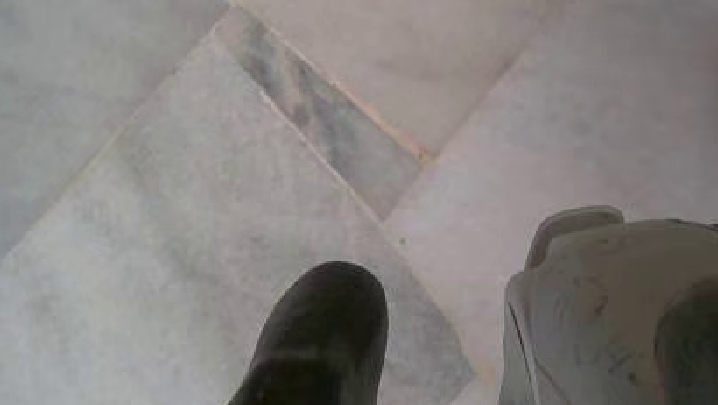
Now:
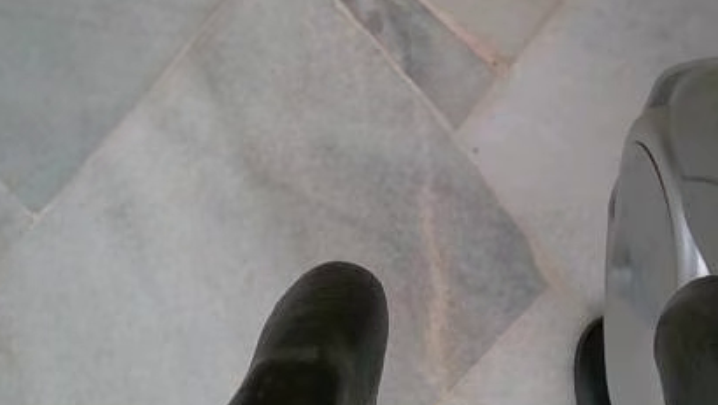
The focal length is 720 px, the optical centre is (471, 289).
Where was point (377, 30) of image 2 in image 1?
[303, 124]
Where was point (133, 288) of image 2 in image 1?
[56, 383]
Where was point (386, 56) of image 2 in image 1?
[312, 149]
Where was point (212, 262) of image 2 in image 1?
[138, 355]
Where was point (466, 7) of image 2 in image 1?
[391, 102]
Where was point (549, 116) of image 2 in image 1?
[473, 207]
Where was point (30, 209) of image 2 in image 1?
out of view
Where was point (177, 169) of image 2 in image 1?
[102, 261]
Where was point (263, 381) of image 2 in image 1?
on the gripper
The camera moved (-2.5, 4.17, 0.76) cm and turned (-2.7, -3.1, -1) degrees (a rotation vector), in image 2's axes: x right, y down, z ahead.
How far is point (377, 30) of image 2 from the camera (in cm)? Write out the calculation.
In image 1: (303, 124)
Lens distortion: small
Without the rotation = (303, 124) rotated by (2.7, 3.1, 1) degrees = (345, 87)
Disparity in y = 87 − 30 = 57 px
Pixels from centre = 87 − 289 = -202 px
Depth = (focal length × move down − pixels from centre × move ahead) / disparity = (720 × 4.17 − (-202) × 0.76) / 57 = (3002.4 − (-153.52)) / 57 = 3155.92 / 57 = 55.4 cm
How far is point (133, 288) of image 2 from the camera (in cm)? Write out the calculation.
In image 1: (56, 383)
Lens distortion: small
Without the rotation = (56, 383) rotated by (2.7, 3.1, 1) degrees = (107, 340)
Disparity in y = 340 − 288 = 52 px
Pixels from centre = 340 − 289 = 51 px
Depth = (focal length × move down − pixels from centre × move ahead) / disparity = (720 × 4.17 − 51 × 0.76) / 52 = (3002.4 − 38.76) / 52 = 2963.64 / 52 = 57.0 cm
